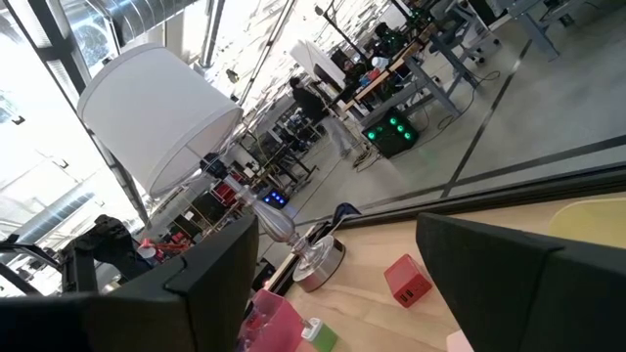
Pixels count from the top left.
The along-axis distance from the fingertips to the red plug block at (409, 285) works out to 22.3 centimetres.
To reach the red plug block at (409, 285), the hand has to go right.
Pointing the TCP at the red plug block at (409, 285) means moving it in the image down.
